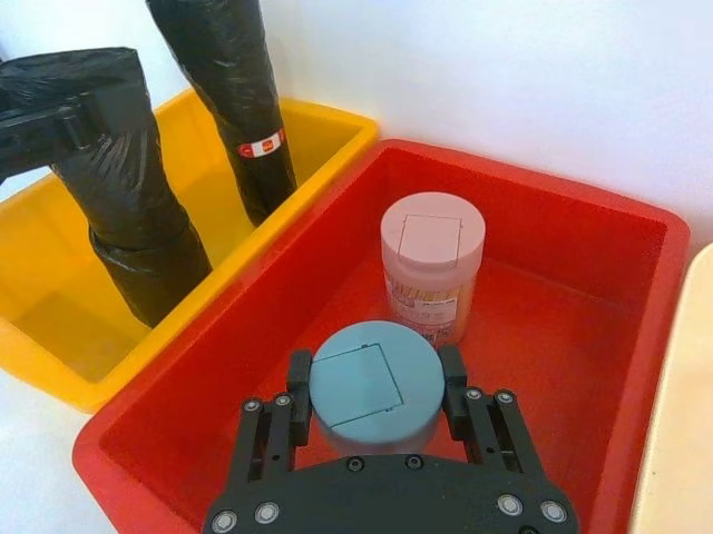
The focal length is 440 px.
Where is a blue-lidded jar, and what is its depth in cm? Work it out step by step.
Location: (373, 383)
Endpoints: (309, 383), (445, 383)
Size in pixels = 445 - 309 = 136 px
Physical size ≈ 4.6 cm
Distance from the camera = focal length · physical size / size in pixels = 440 · 4.6 / 136 = 14.9 cm
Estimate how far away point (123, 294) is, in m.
0.246
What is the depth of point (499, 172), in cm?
25.7
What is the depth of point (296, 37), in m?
0.304
